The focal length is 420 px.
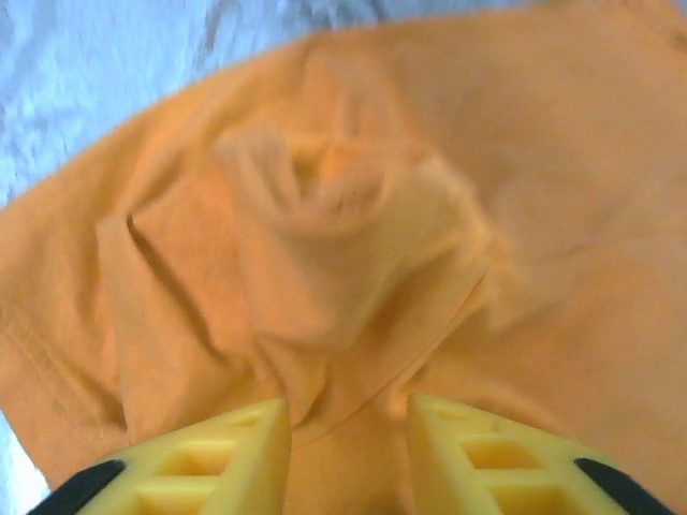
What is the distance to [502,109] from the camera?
11.44 inches

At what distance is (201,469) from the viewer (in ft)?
0.240

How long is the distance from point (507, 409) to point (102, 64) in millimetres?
287

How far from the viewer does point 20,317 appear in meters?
0.161

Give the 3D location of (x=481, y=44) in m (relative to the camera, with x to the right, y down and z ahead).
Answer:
(0.106, -0.166, 0.323)

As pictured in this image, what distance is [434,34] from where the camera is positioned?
31.7 cm

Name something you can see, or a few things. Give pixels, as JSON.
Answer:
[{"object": "t-shirt", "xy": [353, 248]}]

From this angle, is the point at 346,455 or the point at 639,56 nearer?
the point at 346,455

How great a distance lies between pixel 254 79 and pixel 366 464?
0.709ft

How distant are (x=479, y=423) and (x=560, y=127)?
0.925 ft

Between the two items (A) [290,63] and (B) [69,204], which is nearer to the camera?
(B) [69,204]

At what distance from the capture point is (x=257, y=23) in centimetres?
28.6

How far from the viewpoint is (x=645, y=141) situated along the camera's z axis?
0.305m

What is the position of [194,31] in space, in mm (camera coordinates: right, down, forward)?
(-98, -148, 271)

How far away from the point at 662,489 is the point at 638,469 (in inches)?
0.48

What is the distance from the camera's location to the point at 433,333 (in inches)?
7.01

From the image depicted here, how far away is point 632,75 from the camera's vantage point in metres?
0.343
